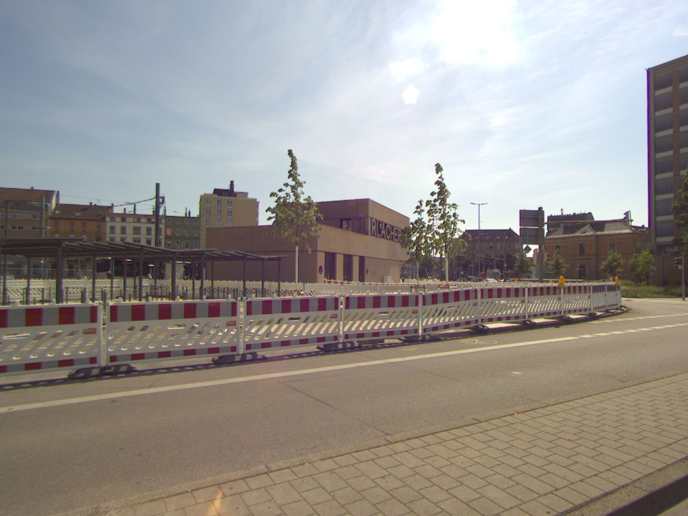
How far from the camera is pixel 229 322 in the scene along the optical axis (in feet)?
43.2

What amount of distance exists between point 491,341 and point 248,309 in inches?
204

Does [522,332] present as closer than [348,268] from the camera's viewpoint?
Yes

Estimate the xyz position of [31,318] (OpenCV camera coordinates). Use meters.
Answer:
(-4.49, 0.83, 6.04)

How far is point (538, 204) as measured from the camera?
99.4 feet

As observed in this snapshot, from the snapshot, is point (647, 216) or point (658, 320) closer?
point (658, 320)

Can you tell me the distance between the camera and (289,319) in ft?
47.1

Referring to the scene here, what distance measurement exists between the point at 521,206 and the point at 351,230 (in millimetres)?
12298

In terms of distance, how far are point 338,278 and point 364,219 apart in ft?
33.1

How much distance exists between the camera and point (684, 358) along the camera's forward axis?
7019 millimetres

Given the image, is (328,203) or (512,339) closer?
(512,339)

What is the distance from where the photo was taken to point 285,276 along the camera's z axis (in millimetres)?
27784

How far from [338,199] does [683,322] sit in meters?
26.9

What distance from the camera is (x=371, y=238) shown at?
120 ft

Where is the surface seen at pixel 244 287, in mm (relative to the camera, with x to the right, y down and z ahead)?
(-5845, 1661, 24927)

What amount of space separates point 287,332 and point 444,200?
1008 centimetres

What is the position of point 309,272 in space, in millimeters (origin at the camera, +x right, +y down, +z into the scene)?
(-2250, 920, 27124)

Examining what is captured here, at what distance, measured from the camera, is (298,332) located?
33.6 ft

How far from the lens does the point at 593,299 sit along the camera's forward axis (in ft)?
51.8

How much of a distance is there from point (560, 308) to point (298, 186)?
31.5 feet

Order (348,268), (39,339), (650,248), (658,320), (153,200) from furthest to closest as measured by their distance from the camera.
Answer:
(650,248) → (348,268) → (153,200) → (658,320) → (39,339)

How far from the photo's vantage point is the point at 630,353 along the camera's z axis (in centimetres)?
758

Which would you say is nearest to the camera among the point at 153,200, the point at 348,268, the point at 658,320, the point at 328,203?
the point at 658,320
